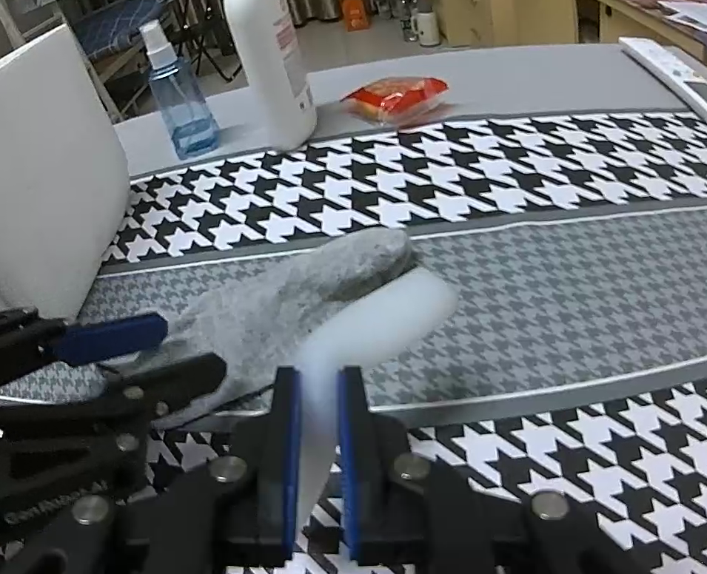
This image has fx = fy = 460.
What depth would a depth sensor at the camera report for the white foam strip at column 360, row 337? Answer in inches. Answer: 5.3
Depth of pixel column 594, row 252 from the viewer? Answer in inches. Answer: 8.8
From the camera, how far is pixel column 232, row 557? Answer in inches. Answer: 2.6
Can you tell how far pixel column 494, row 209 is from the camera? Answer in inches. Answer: 10.2
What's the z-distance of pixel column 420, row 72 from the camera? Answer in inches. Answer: 16.3
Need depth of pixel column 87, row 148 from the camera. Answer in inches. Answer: 10.8
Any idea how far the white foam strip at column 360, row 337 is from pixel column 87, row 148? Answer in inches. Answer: 10.4
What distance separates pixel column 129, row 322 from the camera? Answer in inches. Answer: 7.6
